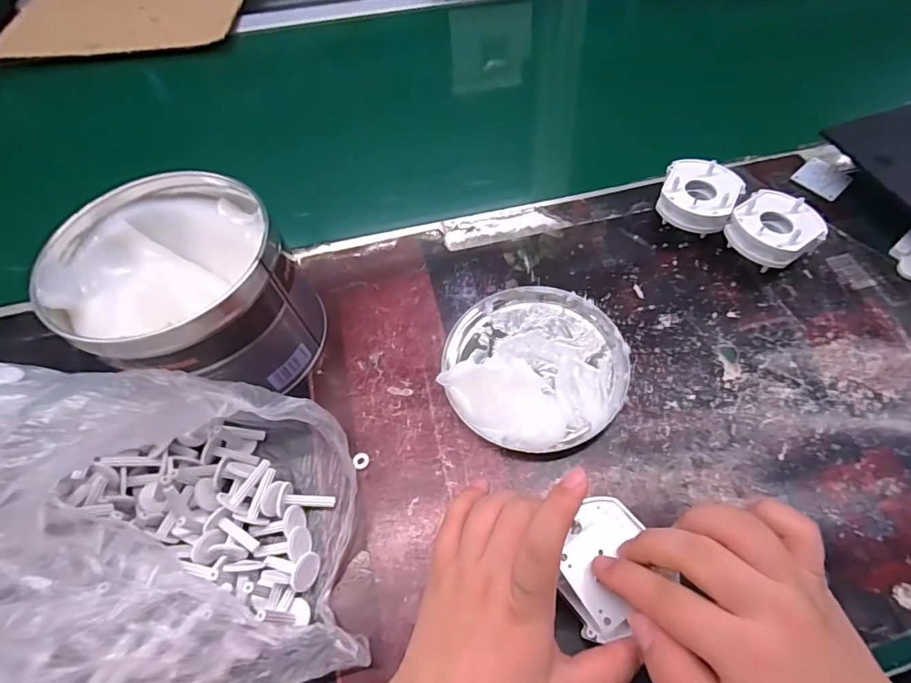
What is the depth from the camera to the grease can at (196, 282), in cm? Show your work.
Edges: (30, 300), (322, 300)
True size across the line of sight ≈ 19.6 cm
Size in the image = 322 - 30 = 292 px
Focal length ≈ 470 px
Distance from the camera = focal length × true size / size in the image = 470 × 19.6 / 292 = 31.5 cm
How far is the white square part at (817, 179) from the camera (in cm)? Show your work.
Edges: (801, 166), (845, 190)
True size across the line of sight ≈ 4.6 cm
Size in the image = √((845 - 801)² + (190 - 166)²) = 50 px
Distance from the camera = focal length × true size / size in the image = 470 × 4.6 / 50 = 43.2 cm
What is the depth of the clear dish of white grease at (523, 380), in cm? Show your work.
Edges: (439, 373), (631, 373)
True size across the line of sight ≈ 13.5 cm
Size in the image = 631 - 439 = 192 px
Distance from the camera = focal length × true size / size in the image = 470 × 13.5 / 192 = 33.0 cm
